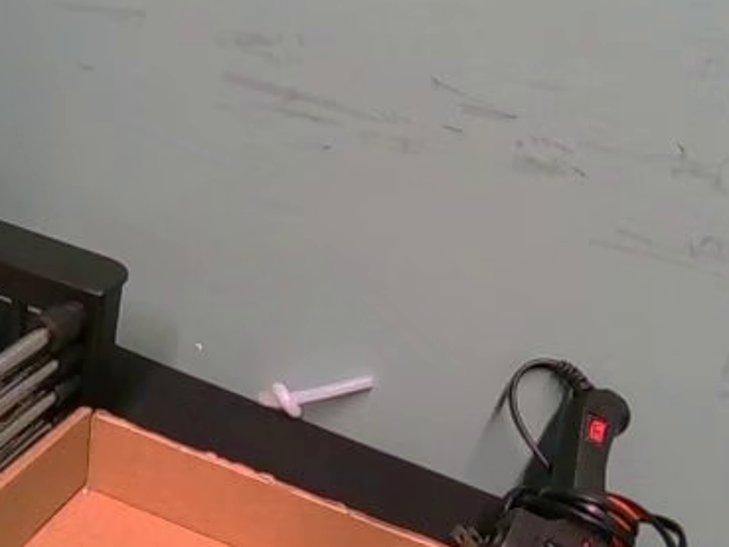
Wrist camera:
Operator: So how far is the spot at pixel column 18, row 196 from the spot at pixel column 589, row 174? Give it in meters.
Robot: Best guess: 0.305 m.
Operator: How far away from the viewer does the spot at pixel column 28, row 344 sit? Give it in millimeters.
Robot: It's roughly 279 mm from the lens.
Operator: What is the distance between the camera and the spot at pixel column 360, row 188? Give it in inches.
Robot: Roughly 14.7 in from the viewpoint.
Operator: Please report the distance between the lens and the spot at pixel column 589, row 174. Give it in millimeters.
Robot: That's 338 mm.
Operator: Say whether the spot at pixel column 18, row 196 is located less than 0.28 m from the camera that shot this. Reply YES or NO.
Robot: NO.
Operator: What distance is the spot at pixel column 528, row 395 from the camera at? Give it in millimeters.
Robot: Looks like 381 mm.
